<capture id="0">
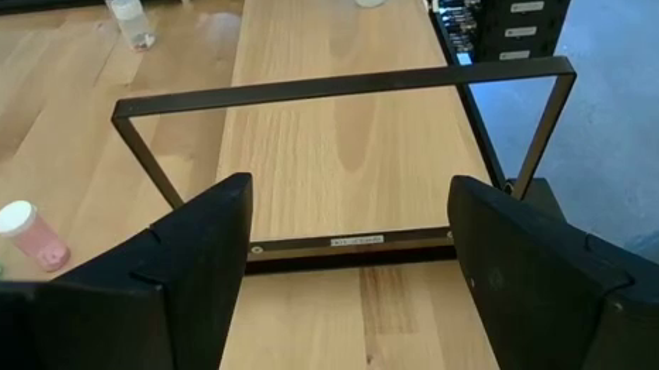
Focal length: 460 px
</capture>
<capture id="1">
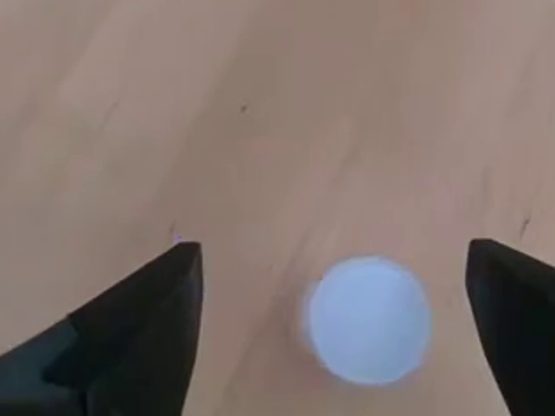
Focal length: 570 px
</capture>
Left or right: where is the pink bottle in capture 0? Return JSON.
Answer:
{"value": "left"}
